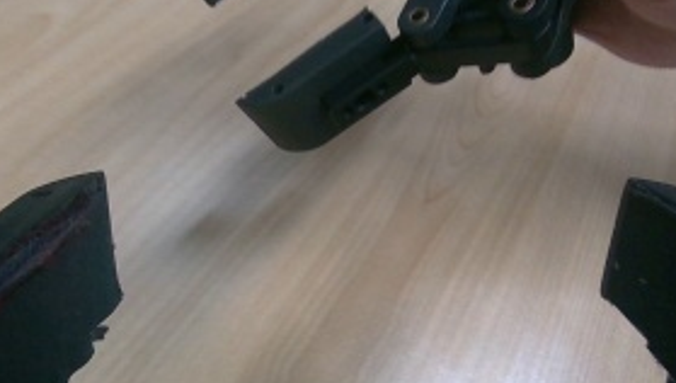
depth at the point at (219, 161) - 247 millimetres
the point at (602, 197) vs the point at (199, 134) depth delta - 40 millimetres
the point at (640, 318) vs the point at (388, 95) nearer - the point at (640, 318)
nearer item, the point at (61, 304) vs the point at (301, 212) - the point at (61, 304)
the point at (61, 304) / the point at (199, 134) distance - 189 millimetres
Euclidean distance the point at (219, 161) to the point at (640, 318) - 194 millimetres
